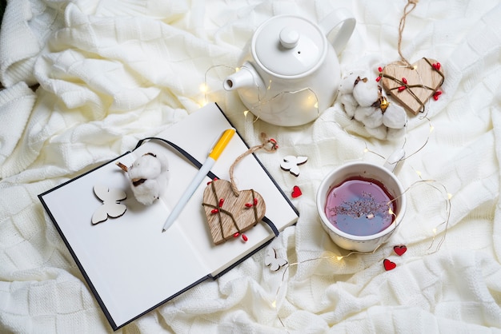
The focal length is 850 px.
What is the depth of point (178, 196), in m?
0.97
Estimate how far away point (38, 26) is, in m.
1.10
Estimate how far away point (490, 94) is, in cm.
99.2
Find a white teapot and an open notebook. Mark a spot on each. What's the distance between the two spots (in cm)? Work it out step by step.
White teapot: pixel (292, 68), depth ≈ 91.6 cm
Open notebook: pixel (139, 236), depth ≈ 94.8 cm
Gap across the image ≈ 25.0 cm
Depth gap = 94.8 - 91.6 = 3.2 cm
Distance = √(gap across the image² + depth gap²) = √(25.0² + 3.2²) = 25.2 cm
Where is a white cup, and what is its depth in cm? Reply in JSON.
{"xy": [366, 174], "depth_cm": 92.8}
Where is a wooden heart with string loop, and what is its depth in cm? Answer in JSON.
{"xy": [234, 203], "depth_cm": 94.5}
